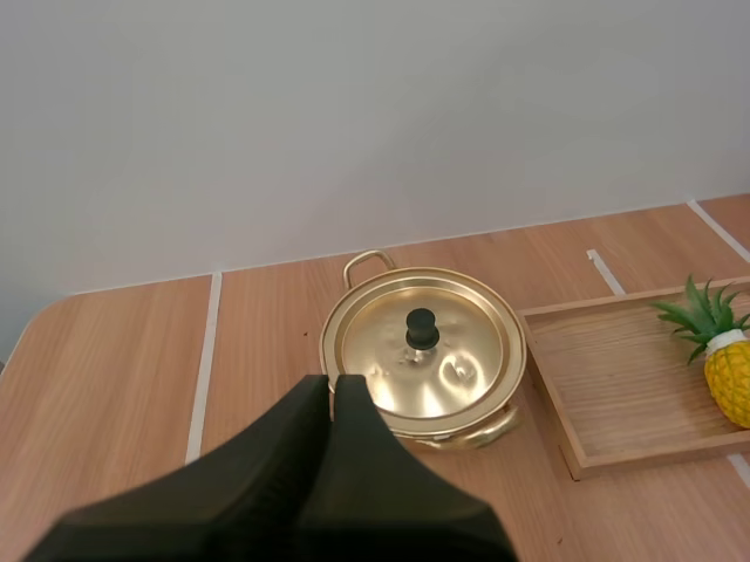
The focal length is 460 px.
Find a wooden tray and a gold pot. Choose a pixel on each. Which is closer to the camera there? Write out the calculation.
Wooden tray: at (615, 388), depth ≈ 40.7 cm
Gold pot: at (424, 364), depth ≈ 36.1 cm
Compare the depths: 36.1 < 40.7
Closer to the camera: gold pot
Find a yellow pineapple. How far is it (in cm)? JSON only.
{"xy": [729, 367], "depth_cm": 36.1}
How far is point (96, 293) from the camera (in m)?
0.552
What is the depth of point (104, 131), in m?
0.420
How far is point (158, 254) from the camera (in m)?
0.531
